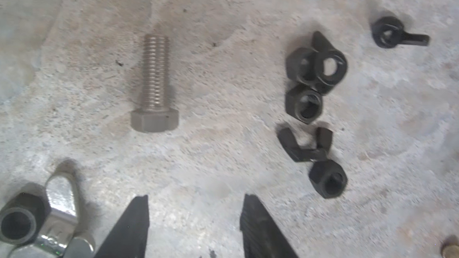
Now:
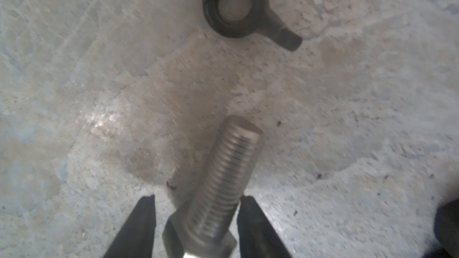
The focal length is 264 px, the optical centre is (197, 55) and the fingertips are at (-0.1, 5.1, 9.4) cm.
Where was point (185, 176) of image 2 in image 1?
[128, 54]
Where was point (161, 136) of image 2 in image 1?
[109, 26]
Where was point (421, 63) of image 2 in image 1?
out of view
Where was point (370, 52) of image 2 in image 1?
out of view
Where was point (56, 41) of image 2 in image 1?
out of view
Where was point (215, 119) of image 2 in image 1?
[144, 10]
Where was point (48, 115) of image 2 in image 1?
[26, 17]
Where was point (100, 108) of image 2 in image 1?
[65, 8]
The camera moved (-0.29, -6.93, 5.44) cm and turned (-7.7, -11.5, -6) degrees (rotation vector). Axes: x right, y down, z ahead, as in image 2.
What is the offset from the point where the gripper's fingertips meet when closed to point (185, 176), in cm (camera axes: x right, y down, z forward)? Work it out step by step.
In image 1: (128, 54)
Lens distortion: small
Corrected for the turn = (128, 54) rotated by (7.7, 11.5, 6) degrees = (184, 14)
Parallax in y = 14 - 176 = -162 px
Pixels from centre = 14 - 55 = -41 px
Depth = (focal length * move down - pixels from centre * move ahead) / parallax = (264 * (-6.93) - (-41) * 5.44) / (-162) = (-1829.52 - (-223.04)) / (-162) = -1606.48 / (-162) = 9.9 cm
Right of the camera ~ -0.4 cm
Down from the camera ~ 4.2 cm
From the fingertips = (right, down, depth) - fingertips = (-0.4, 4.2, 9.9) - (-0.1, 5.1, 9.4) = (-0.3, -0.9, 0.5) cm
Between the fingers? maybe
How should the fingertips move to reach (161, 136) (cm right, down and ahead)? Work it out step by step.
In image 1: (109, 26)
Lens distortion: small
Corrected for the turn = (109, 26) rotated by (7.7, 11.5, 6) degrees = (169, -15)
Parallax in y = -15 - 136 = -151 px
Pixels from centre = -15 - 55 = -70 px
Depth = (focal length * move down - pixels from centre * move ahead) / parallax = (264 * (-6.93) - (-70) * 5.44) / (-151) = (-1829.52 - (-380.8)) / (-151) = -1448.72 / (-151) = 9.6 cm
Right of the camera ~ -1.3 cm
Down from the camera ~ 2.7 cm
From the fingertips = (right, down, depth) - fingertips = (-1.3, 2.7, 9.6) - (-0.1, 5.1, 9.4) = (-1.2, -2.4, 0.2) cm
Between the fingers? no
